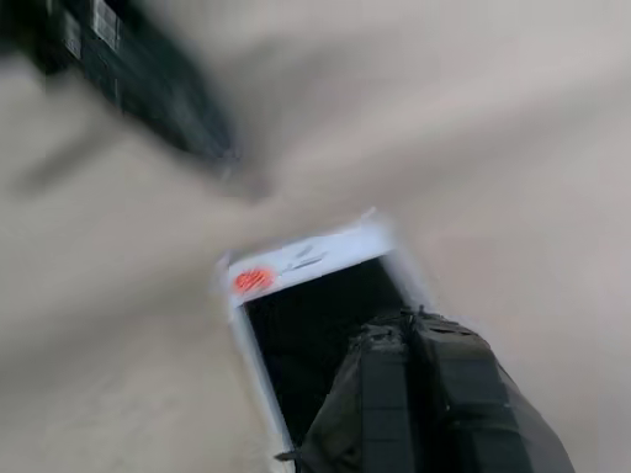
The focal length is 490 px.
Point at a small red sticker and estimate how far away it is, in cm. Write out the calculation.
Location: (258, 277)
Endpoints: (234, 284), (273, 275)
Span in pixels = √((273 - 234)² + (284 - 275)²) = 40 px
Physical span ≈ 1.3 cm
Distance from the camera = focal length × physical span / span in pixels = 490 × 1.3 / 40 = 15.9 cm
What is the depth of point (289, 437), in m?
0.135
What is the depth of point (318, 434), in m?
0.068
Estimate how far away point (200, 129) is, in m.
0.149
